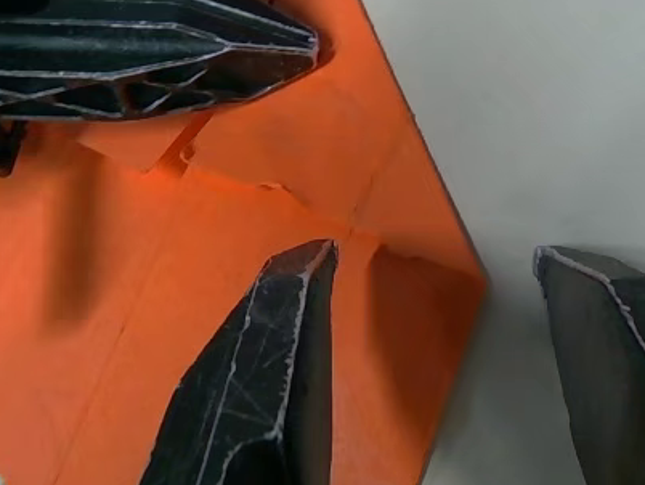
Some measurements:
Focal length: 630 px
If I'm looking through this camera, how far away is the spot at pixel <122, 28>?
About 121 mm
For the spot at pixel <292, 232> and the spot at pixel <320, 257>, which is farther from the camera?
The spot at pixel <292, 232>
Please compute the straight-line distance between the spot at pixel <228, 217> and the spot at pixel <122, 28>.
About 43 mm
